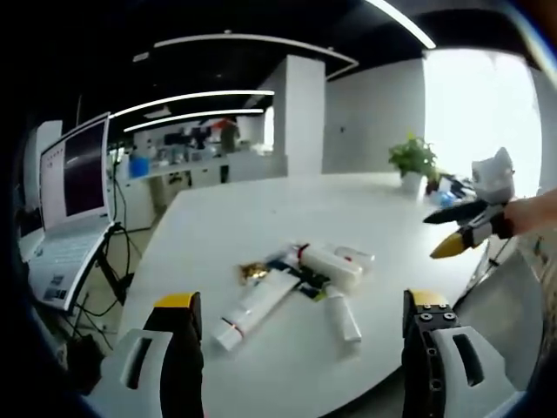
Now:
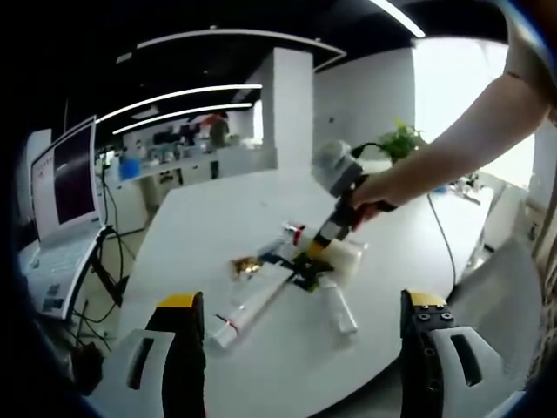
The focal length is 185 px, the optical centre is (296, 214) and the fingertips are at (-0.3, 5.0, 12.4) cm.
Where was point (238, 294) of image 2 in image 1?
[245, 299]
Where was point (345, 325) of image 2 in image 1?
[349, 334]
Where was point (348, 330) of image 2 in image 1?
[352, 339]
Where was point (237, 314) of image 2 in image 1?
[243, 319]
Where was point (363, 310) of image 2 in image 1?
[367, 319]
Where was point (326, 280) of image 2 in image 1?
[333, 290]
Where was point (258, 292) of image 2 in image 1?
[264, 297]
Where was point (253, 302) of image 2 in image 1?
[260, 307]
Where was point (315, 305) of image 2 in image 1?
[321, 313]
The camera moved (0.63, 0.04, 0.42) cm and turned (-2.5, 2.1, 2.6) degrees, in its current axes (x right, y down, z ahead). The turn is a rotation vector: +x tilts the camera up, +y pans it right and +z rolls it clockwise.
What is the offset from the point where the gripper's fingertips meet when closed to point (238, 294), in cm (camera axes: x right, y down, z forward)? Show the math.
In image 1: (245, 299)
Lens distortion: small
With the camera's turn undone = (245, 299) rotated by (2.5, -2.1, -2.6) degrees = (242, 293)
Parallax in x = 242 − 238 = 4 px, too small to triangulate
Depth by eye ≈ 25.7 cm
Right of the camera ≈ -8.9 cm
Down from the camera ≈ 12.4 cm
From the fingertips = (right, down, depth) − fingertips = (-8.9, 12.4, 25.7) − (-0.3, 5.0, 12.4) = (-8.6, 7.4, 13.3) cm
Between the fingers? no
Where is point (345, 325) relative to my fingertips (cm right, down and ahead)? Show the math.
In image 1: (349, 334)
Lens distortion: too large to triangulate
Depth by eye ≈ 20.4 cm
Right of the camera ≈ 6.4 cm
Down from the camera ≈ 14.4 cm
From the fingertips = (right, down, depth) − fingertips = (6.4, 14.4, 20.4) − (-0.3, 5.0, 12.4) = (6.7, 9.4, 8.0) cm
Between the fingers? no
